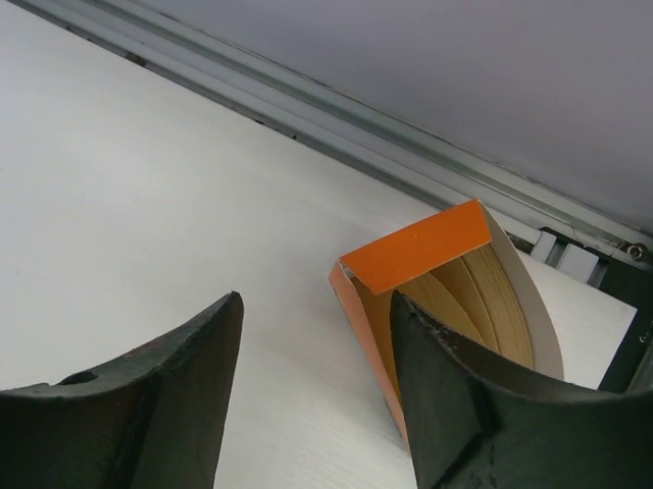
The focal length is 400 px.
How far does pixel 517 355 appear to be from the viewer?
0.158 metres

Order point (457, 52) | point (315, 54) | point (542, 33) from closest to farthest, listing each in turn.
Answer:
point (542, 33) → point (457, 52) → point (315, 54)

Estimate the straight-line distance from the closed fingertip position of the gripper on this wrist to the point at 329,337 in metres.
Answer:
0.120

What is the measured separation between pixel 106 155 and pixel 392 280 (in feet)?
0.855

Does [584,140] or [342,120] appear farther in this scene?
[342,120]

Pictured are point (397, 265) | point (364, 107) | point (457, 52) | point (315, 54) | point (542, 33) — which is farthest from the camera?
point (364, 107)

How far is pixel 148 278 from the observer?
281mm

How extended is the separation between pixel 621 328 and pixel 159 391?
0.906 feet

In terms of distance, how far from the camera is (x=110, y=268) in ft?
0.936

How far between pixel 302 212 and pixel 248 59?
5.37 inches

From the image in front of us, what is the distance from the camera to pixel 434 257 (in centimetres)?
12.8

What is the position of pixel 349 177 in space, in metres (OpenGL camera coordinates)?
(0.016, 0.047, -0.271)

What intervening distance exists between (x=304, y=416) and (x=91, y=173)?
0.762 feet

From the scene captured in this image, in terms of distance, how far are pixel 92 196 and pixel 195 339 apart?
0.248 meters

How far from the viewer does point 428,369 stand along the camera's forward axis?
0.097m

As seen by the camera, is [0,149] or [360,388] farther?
[0,149]

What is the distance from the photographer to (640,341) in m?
0.256

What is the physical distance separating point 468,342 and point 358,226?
6.81 inches

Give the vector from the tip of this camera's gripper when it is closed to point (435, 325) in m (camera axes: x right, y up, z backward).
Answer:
(0.033, -0.001, 0.040)

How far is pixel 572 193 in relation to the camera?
0.282m

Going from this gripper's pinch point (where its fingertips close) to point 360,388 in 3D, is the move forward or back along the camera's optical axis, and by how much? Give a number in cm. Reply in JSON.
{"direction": "forward", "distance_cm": 10.8}

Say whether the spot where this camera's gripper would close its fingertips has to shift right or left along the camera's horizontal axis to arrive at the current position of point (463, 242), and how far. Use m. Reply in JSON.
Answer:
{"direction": "right", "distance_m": 0.048}

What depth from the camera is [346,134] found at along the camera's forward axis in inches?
11.70

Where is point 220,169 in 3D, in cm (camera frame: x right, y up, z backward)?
(-7.4, 5.5, -28.1)

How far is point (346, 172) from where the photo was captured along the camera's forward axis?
0.891 ft

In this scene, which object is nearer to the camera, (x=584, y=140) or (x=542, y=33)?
(x=542, y=33)

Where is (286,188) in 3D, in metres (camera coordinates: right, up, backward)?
(-0.028, 0.040, -0.274)
